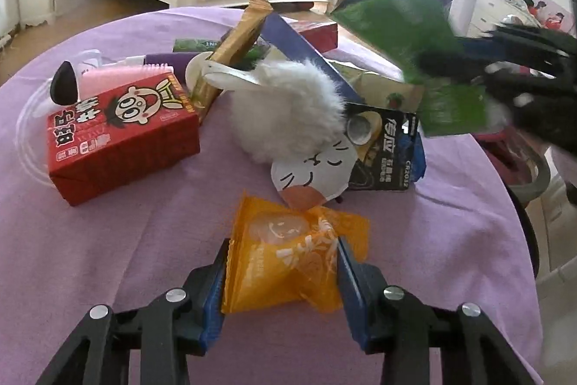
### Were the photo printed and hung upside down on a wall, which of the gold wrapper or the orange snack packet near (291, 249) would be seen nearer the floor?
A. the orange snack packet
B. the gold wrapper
B. the gold wrapper

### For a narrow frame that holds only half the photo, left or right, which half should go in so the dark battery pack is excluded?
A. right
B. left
B. left

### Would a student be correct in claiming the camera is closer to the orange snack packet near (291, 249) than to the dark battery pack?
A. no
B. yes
B. yes

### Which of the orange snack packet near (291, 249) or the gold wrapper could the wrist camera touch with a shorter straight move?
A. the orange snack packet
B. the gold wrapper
A. the orange snack packet

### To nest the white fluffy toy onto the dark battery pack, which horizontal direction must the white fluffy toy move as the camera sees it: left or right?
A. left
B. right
B. right

